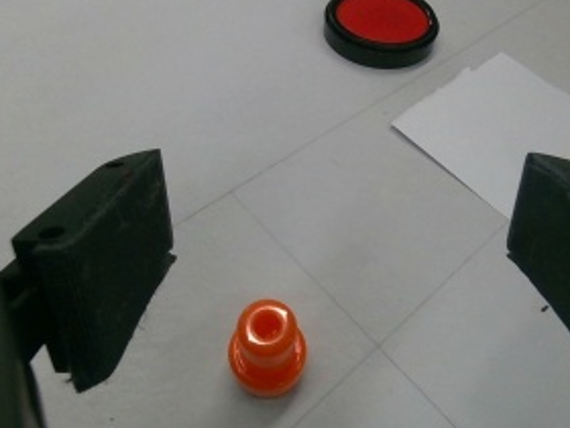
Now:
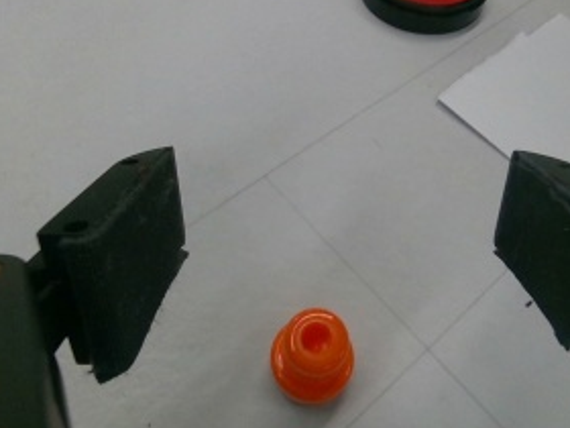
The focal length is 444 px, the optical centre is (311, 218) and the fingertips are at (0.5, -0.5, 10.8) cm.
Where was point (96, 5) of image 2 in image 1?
[79, 39]
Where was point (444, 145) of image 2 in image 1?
[397, 165]
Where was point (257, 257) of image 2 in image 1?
[221, 264]
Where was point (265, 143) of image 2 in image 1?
[232, 163]
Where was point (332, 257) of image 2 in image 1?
[291, 264]
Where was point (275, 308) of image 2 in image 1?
[236, 310]
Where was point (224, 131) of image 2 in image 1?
[194, 152]
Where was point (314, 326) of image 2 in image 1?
[264, 312]
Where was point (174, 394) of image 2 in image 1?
[137, 389]
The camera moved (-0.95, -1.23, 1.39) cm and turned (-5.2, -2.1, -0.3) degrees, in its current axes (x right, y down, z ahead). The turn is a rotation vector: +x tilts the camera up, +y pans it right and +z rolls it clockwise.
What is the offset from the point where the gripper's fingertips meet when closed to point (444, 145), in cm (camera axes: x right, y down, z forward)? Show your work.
In image 1: (397, 165)
Lens distortion: small
Without the rotation = (397, 165) rotated by (5.2, 2.1, 0.3) degrees = (416, 123)
Disparity in x = 416 − 444 = -28 px
Pixels from centre = 416 − 311 = 105 px
Depth = (focal length × move right − pixels from centre × move ahead) ÷ disparity = (444 × (-0.95) − 105 × 1.39) ÷ (-28) = (-421.8 − 145.95) ÷ (-28) = -567.75 ÷ (-28) = 20.3 cm
Right of the camera = (x − centre x) × depth ÷ focal length = (444 − 311) × 20.3 ÷ 444 = 6.1 cm
Down from the camera = (y − centre y) × depth ÷ focal length = (145 − 218) × 20.3 ÷ 444 = -3.3 cm
Offset = (right, down, depth) − fingertips = (6.1, -3.3, 20.3) − (0.5, -0.5, 10.8) = (5.6, -2.8, 9.5) cm
Is that point where the fingertips would close? no
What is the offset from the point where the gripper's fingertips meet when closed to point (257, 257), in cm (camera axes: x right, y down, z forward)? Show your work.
In image 1: (221, 264)
Lens distortion: small
Without the rotation = (221, 264) rotated by (5.2, 2.1, 0.3) degrees = (238, 223)
Disparity in y = 223 − 257 = -34 px
Pixels from centre = 223 − 218 = 5 px
Depth = (focal length × move down − pixels from centre × move ahead) ÷ disparity = (444 × (-1.23) − 5 × 1.39) ÷ (-34) = (-546.12 − 6.95) ÷ (-34) = -553.07 ÷ (-34) = 16.3 cm
Right of the camera = (x − centre x) × depth ÷ focal length = (257 − 311) × 16.3 ÷ 444 = -2.0 cm
Down from the camera = (y − centre y) × depth ÷ focal length = (257 − 218) × 16.3 ÷ 444 = 1.4 cm
Offset = (right, down, depth) − fingertips = (-2.0, 1.4, 16.3) − (0.5, -0.5, 10.8) = (-2.5, 1.9, 5.5) cm
Is that point where the fingertips would close? no
